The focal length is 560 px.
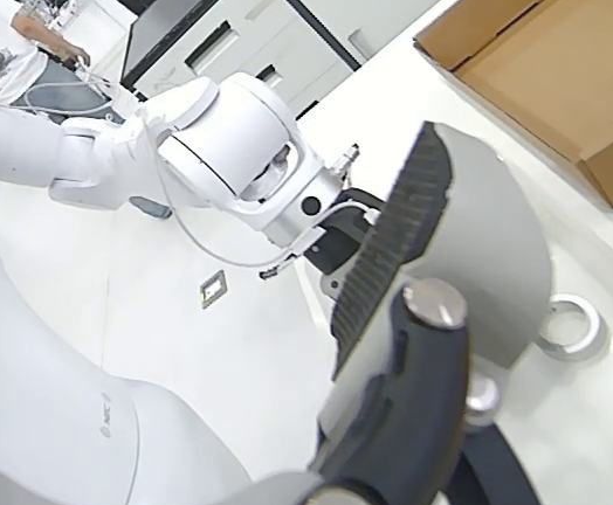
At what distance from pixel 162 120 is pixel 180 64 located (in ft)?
2.124

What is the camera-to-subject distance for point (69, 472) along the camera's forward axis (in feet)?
1.322

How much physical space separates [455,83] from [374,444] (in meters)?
0.673

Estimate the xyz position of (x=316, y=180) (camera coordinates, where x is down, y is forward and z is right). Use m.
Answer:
(-0.051, 0.440, 0.003)

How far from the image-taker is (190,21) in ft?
3.253

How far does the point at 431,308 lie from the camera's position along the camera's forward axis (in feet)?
0.272

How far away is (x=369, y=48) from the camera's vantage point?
118.2 cm

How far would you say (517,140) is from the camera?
63.4 cm

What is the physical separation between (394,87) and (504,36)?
15.4 cm

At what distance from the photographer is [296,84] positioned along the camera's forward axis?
1195 mm

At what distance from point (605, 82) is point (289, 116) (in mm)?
351

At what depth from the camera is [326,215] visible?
440 mm

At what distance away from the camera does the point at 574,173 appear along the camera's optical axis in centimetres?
52.7

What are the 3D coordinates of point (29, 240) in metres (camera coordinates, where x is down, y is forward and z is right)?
(-0.023, 3.567, -1.889)

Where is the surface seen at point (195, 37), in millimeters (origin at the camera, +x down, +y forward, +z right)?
(-396, 1012, -208)

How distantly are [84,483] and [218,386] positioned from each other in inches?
55.73

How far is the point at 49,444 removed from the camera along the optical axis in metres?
0.394
